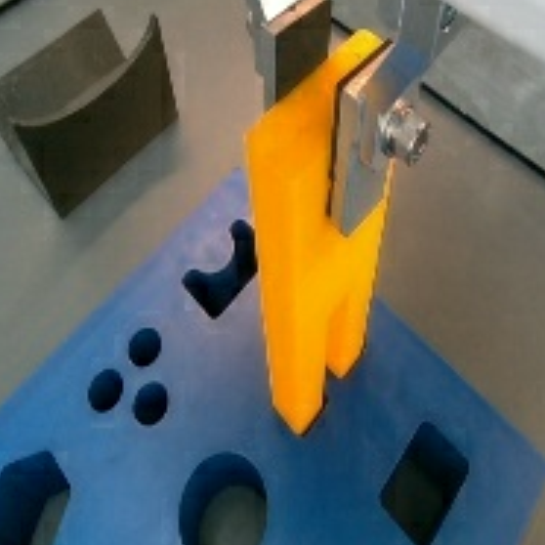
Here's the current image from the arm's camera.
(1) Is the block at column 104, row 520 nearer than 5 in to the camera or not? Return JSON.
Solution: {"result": false}
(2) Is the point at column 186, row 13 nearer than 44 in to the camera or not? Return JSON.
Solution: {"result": true}
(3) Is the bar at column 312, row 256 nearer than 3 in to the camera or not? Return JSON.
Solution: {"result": false}
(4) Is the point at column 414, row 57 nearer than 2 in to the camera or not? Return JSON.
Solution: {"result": false}
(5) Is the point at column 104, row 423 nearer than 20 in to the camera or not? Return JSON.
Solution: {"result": true}
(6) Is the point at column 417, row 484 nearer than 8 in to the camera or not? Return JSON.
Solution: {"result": false}
